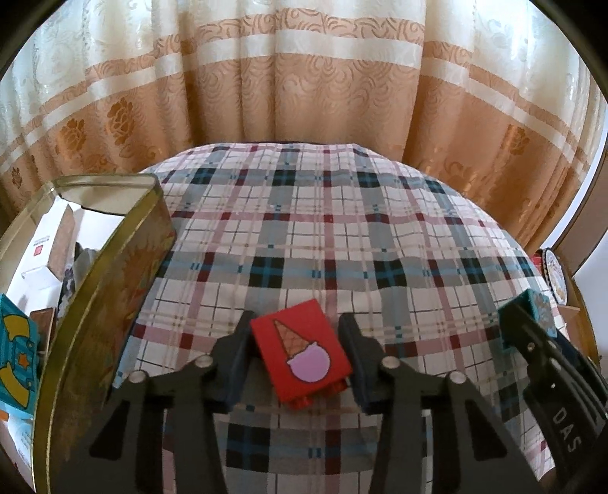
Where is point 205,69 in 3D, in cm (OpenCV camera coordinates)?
(-12.8, -26.4, 22.2)

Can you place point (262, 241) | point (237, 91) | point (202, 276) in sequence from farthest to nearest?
1. point (237, 91)
2. point (262, 241)
3. point (202, 276)

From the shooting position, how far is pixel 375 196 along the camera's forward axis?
0.640 ft

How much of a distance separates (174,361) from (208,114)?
1.078 ft

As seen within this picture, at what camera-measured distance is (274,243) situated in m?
0.164

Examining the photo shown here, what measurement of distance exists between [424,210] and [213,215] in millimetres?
184

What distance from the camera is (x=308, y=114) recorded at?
10.33 inches

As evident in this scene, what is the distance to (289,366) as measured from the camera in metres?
0.083

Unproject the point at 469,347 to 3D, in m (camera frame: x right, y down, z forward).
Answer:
(0.111, 0.057, 0.112)

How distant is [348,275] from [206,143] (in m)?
0.312

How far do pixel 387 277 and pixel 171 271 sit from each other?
0.148 m

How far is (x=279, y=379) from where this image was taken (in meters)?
0.080

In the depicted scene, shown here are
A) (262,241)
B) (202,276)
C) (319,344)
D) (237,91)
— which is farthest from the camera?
(237,91)

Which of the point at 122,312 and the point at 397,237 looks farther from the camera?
the point at 397,237

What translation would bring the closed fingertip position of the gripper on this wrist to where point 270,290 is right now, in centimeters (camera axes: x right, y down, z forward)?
(-1.6, -1.7, 0.9)

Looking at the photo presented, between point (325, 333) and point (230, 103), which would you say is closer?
point (325, 333)

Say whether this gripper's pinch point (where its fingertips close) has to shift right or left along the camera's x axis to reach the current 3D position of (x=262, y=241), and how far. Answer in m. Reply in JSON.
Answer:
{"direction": "left", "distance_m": 0.025}

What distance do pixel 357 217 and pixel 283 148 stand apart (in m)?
0.126

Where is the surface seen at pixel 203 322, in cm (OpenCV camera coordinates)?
(-5.4, 3.6, 12.4)

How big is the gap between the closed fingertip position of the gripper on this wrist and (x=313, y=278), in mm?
30

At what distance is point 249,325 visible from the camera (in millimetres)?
103

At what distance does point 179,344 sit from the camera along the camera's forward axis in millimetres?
114

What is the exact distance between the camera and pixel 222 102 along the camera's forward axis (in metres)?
0.261

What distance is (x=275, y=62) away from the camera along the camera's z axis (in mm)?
211

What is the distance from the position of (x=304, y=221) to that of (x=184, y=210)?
0.348 feet

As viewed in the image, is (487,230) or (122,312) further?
(487,230)

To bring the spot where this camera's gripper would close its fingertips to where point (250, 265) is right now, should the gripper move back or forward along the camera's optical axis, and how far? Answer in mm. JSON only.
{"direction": "forward", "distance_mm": 20}
